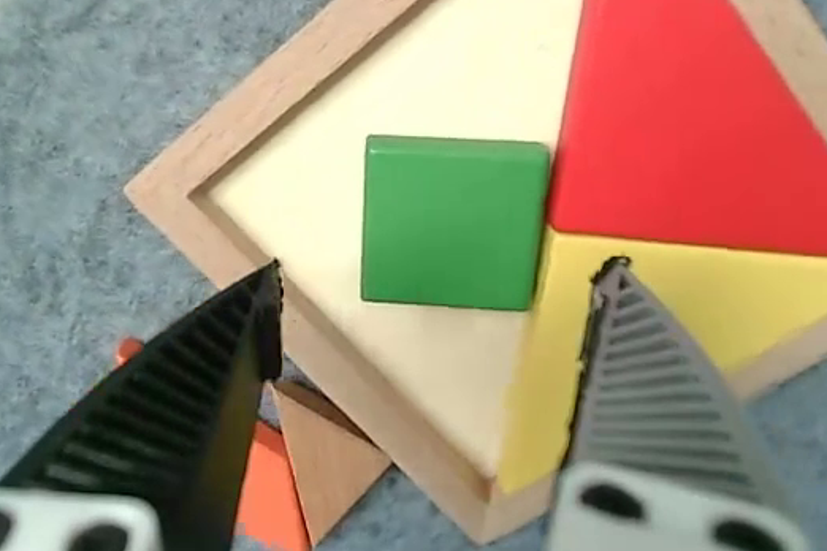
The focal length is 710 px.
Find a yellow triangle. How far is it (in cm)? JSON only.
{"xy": [727, 298], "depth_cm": 14.5}
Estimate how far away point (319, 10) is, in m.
0.141
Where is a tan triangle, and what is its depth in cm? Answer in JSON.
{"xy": [331, 467], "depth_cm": 16.9}
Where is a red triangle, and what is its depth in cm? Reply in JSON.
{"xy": [678, 103], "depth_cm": 13.2}
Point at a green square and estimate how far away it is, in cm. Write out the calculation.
Pixel: (452, 220)
Edges: (363, 220), (546, 227)
Apparent size = sqrt((546 - 363)**2 + (227 - 220)**2) = 183 px
Actual size ~ 3.6 cm
Distance from the camera = focal length * actual size / apparent size = 710 * 3.6 / 183 = 14.0 cm
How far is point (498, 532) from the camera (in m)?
0.172
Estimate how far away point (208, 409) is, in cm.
9.4
